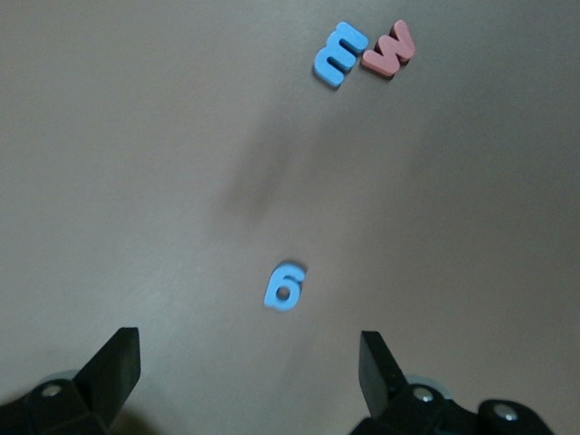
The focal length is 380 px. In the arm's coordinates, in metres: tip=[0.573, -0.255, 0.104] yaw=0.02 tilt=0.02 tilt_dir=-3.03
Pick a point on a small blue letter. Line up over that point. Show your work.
Small blue letter: at (346, 41)
Going straight down, the gripper lands at: (263, 279)
Gap right in the picture ≈ 0.060 m
Gap up in the picture ≈ 0.164 m
Picture right, in the arm's axes = (cos(yaw), sin(yaw)) = (cos(0.02), sin(0.02)) = (1.000, 0.020)
Picture up, in the arm's axes = (-sin(yaw), cos(yaw)) = (-0.020, 1.000)
Move = gap right · picture right + gap up · picture up = 0.060 · (1.000, 0.020) + 0.164 · (-0.020, 1.000) = (0.057, 0.165) m
Goal = tip + move = (0.573, -0.255) + (0.057, 0.165) = (0.630, -0.090) m
Distance to move = √(0.057² + 0.165²) = 0.175 m
Lined up before moving (within 0.02 m)? 0.175 ≥ 0.02, so no
